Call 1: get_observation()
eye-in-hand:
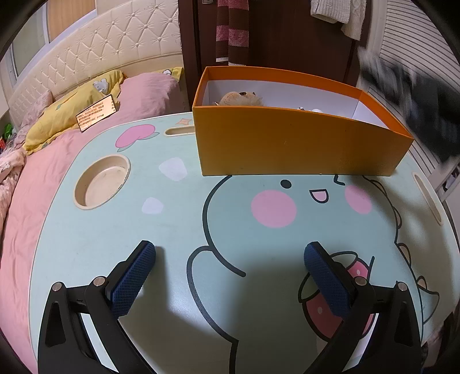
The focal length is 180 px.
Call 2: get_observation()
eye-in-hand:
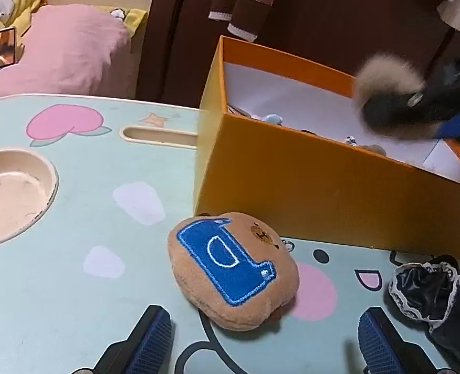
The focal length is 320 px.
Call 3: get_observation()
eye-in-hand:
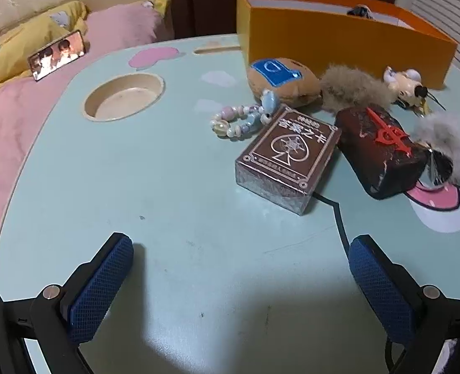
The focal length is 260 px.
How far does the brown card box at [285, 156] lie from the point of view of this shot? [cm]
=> It's roughly 12.5 centimeters from the lens.
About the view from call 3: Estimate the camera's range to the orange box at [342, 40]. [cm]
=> Somewhere near 17.7 centimeters.
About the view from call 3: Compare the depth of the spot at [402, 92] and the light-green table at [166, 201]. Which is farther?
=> The spot at [402, 92] lies farther out.
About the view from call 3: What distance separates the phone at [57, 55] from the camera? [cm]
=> About 46.1 centimeters from the camera.
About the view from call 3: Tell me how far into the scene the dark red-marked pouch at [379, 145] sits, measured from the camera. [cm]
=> Roughly 12.1 centimeters.
